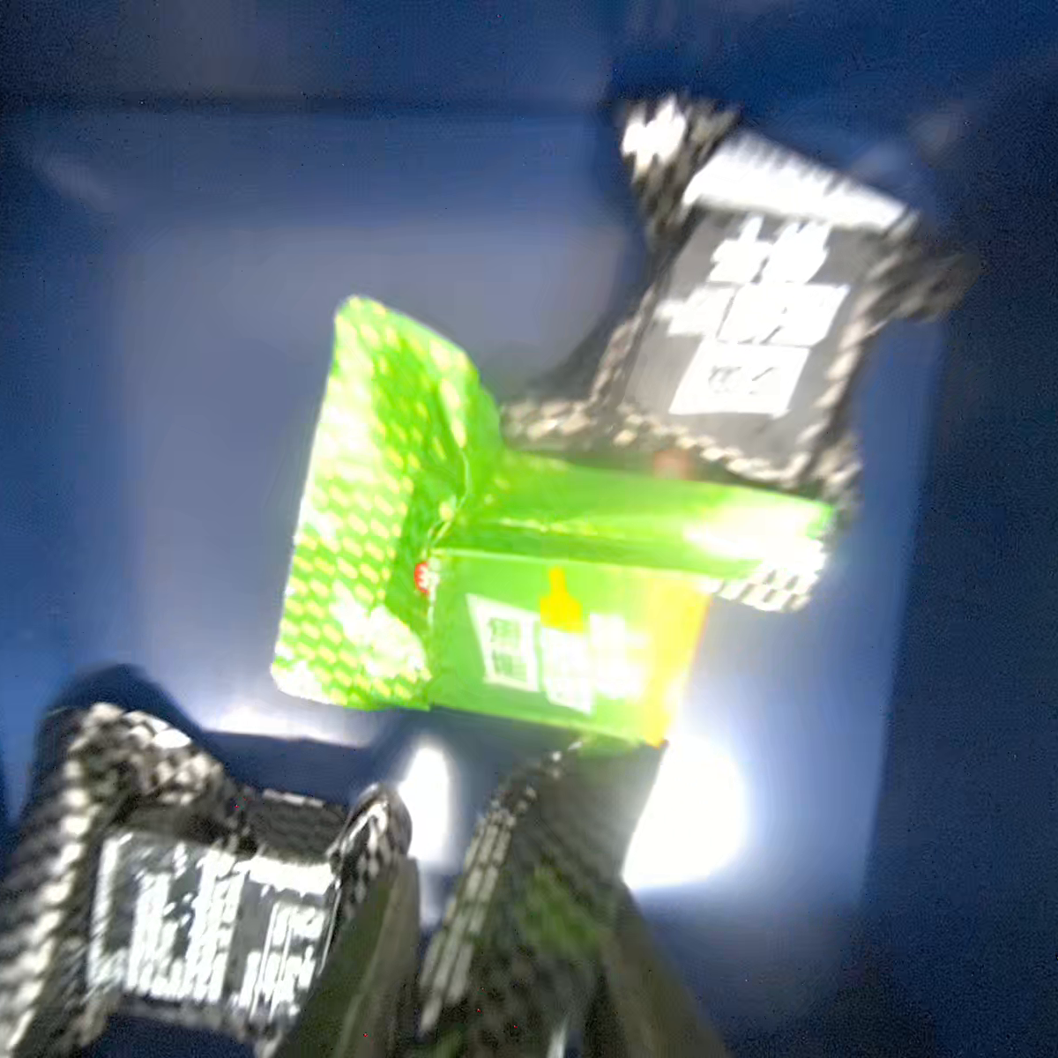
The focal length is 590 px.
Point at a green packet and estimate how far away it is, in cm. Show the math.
Location: (503, 582)
Edges: (303, 493), (804, 589)
Span in pixels = sqrt((804 - 303)**2 + (589 - 493)**2) = 510 px
Physical span ~ 8.9 cm
Depth = focal length * physical span / span in pixels = 590 * 8.9 / 510 = 10.3 cm
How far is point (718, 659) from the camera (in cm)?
12.4
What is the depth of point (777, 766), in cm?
13.0
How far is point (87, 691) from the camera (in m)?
0.12
